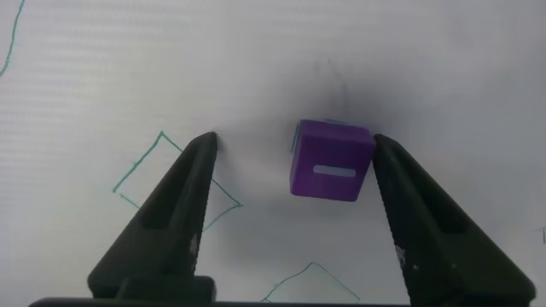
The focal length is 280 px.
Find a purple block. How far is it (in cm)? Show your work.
Pixel: (334, 149)
Opposite edges: (293, 156), (368, 166)
Size in the image = √((368 - 293)² + (166 - 156)²) = 76 px
Real size ≈ 3.0 cm
Depth = focal length · real size / size in the image = 280 · 3.0 / 76 = 11.1 cm
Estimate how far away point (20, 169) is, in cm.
13.4
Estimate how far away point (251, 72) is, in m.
0.110
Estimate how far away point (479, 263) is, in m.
0.070
